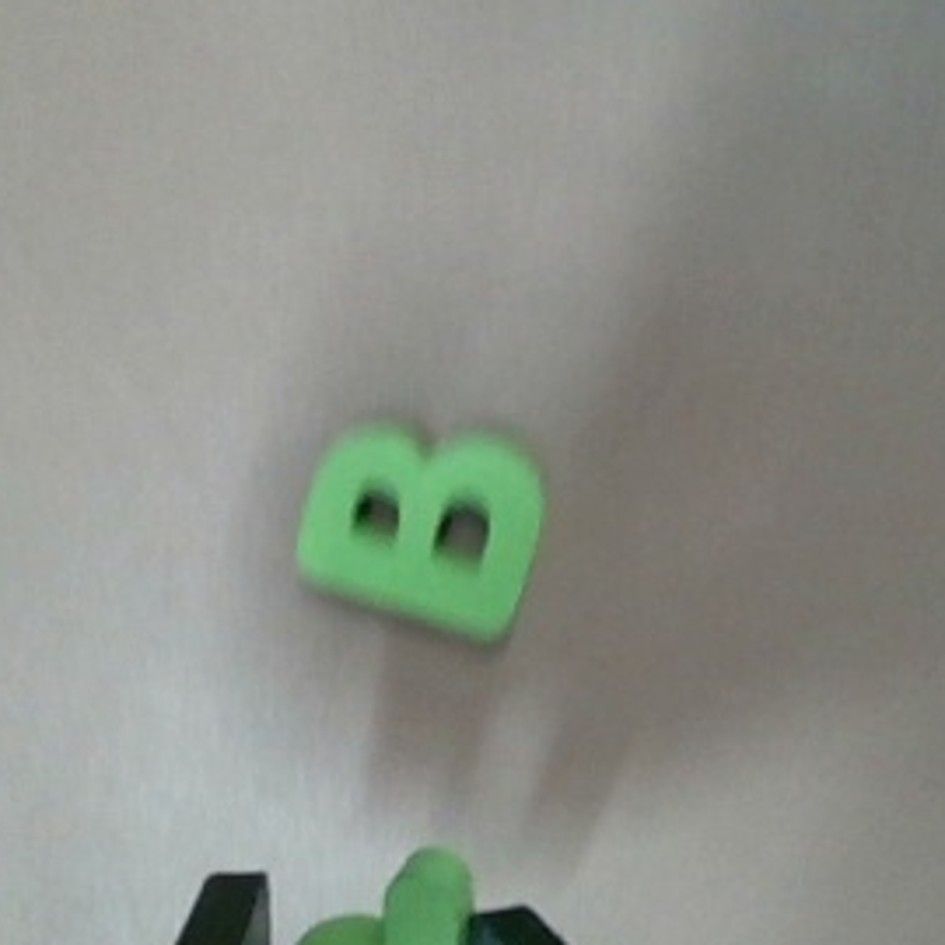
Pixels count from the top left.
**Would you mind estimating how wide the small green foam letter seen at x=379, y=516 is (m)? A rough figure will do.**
The small green foam letter seen at x=379, y=516 has a width of 0.03m.

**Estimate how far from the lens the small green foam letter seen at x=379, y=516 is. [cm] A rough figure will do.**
Measured from the camera, the small green foam letter seen at x=379, y=516 is 19cm away.

